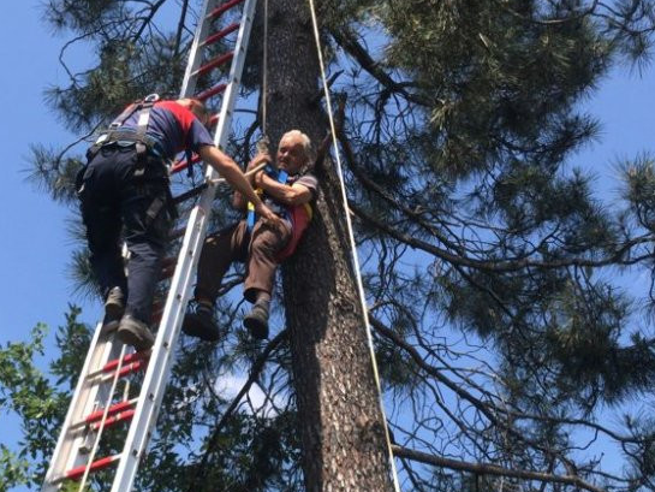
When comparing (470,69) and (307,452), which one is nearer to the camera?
(307,452)

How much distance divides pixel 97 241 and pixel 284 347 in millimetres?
1620

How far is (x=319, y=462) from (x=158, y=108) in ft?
5.26

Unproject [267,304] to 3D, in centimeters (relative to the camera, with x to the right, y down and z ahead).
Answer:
(-24, 24, 461)

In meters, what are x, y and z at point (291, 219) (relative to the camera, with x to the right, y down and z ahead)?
(-0.15, -0.11, 4.87)

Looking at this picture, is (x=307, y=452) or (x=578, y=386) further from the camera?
(x=578, y=386)

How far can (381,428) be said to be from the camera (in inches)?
175

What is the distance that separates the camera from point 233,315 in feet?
20.8

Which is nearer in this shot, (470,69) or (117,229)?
(117,229)

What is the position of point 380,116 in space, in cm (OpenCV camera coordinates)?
(30, -74, 652)

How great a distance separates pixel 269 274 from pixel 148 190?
23.8 inches

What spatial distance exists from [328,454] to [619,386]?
2.34 metres

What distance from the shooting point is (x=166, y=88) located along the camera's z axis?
6.82 m

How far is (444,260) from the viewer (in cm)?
572

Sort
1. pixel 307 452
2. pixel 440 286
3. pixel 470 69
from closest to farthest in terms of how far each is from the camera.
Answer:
pixel 307 452
pixel 470 69
pixel 440 286

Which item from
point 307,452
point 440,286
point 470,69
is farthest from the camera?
point 440,286

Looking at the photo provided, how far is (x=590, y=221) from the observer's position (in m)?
6.21

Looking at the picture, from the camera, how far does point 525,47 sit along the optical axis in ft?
19.8

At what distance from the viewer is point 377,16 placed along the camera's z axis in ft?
17.4

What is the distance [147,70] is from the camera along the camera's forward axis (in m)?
6.99

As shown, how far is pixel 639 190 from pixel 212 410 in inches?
97.6

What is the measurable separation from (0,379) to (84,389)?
1285 mm

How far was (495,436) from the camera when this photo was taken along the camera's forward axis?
5565 millimetres
